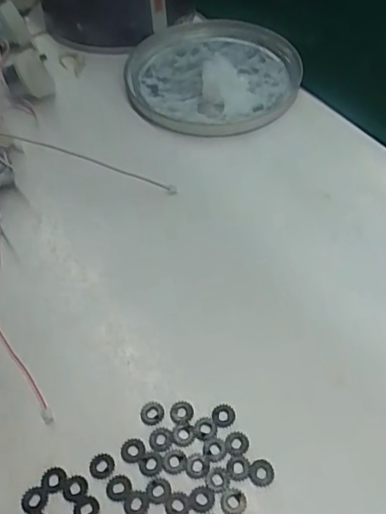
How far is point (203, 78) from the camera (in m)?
0.397
